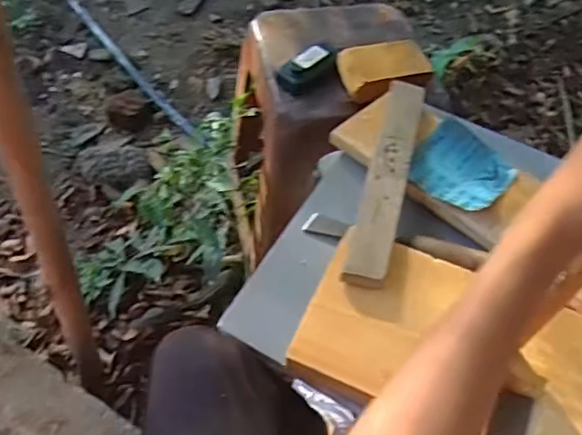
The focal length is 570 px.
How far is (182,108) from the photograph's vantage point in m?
1.42

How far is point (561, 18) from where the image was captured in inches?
66.11

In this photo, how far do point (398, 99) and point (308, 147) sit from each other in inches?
5.48

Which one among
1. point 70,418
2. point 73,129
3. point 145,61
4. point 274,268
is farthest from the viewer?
point 145,61

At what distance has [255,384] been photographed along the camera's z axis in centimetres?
50.5

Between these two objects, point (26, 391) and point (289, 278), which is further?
point (26, 391)

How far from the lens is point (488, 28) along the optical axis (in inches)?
63.43

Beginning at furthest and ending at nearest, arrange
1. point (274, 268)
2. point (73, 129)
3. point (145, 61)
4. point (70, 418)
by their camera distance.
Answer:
point (145, 61) → point (73, 129) → point (70, 418) → point (274, 268)

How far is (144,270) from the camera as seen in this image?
950mm

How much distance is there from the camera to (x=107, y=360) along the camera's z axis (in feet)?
3.17

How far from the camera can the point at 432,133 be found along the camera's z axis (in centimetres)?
68.9

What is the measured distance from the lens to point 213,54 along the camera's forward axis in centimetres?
150.8

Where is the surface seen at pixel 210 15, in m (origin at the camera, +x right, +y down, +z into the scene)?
(-0.233, -0.583, 1.645)

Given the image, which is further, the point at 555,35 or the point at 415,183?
the point at 555,35

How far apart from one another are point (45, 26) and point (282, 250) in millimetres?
1283

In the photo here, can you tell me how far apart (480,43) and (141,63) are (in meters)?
0.91

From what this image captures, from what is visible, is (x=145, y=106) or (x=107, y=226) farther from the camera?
(x=145, y=106)

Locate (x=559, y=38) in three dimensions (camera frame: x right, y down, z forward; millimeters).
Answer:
(758, -505, 1613)

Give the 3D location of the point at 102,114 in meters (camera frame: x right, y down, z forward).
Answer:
(-0.455, -0.248, 1.376)

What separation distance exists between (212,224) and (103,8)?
1.02m

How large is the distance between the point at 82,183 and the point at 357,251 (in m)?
0.83

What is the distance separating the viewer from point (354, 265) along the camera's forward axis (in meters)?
0.55

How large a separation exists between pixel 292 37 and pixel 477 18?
1.00 meters
